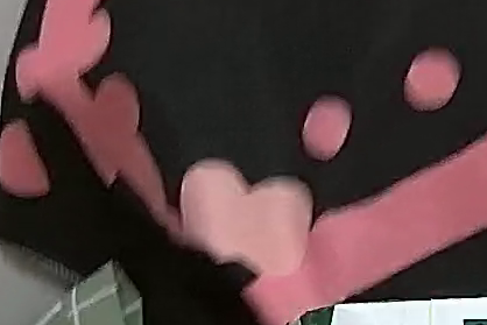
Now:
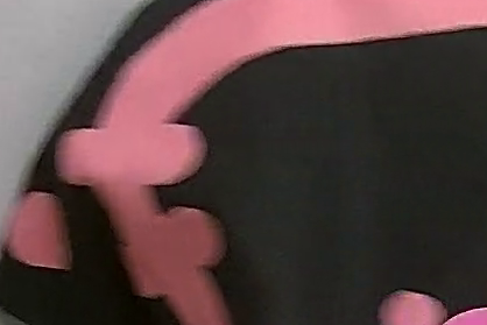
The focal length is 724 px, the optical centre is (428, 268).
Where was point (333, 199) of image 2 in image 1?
[231, 37]
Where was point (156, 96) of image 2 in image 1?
out of view
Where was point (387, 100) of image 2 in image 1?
out of view
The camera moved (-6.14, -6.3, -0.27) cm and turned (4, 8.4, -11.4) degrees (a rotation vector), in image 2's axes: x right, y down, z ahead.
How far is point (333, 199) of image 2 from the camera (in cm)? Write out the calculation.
Match in image 1: (231, 37)
Lens distortion: too large to triangulate
Estimated depth ≈ 25.5 cm
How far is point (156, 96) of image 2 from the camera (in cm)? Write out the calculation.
Match in image 1: out of view, so can't triangulate
Estimated depth ≈ 25.7 cm
